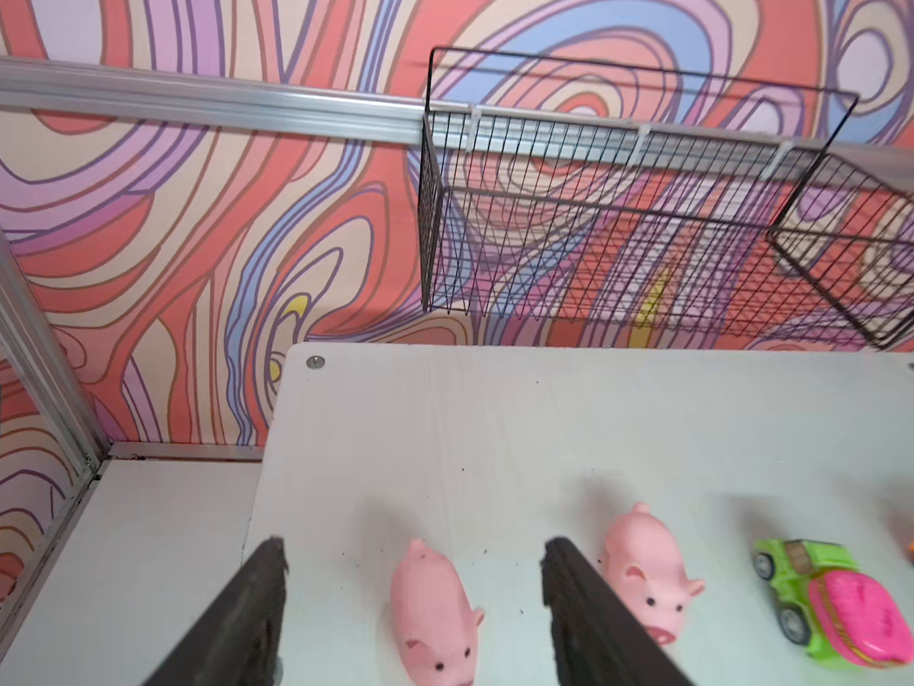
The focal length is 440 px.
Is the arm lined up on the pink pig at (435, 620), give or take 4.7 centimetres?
no
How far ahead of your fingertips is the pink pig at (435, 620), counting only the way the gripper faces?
about 3.4 centimetres
